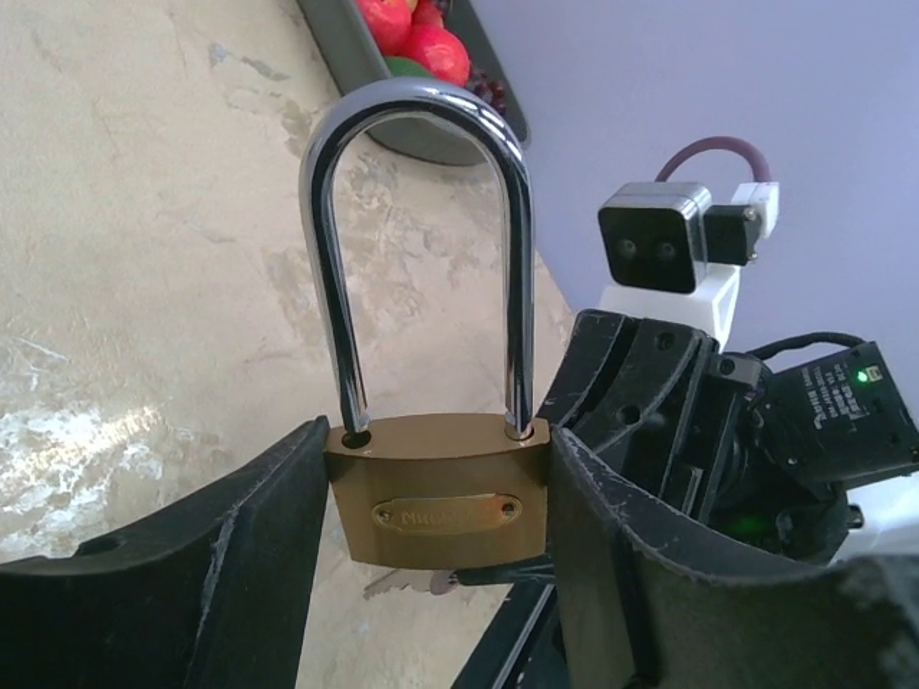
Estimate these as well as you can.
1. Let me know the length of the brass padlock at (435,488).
4.4 inches
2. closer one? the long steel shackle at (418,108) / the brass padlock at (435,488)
the long steel shackle
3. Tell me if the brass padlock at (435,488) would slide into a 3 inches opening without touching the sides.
yes
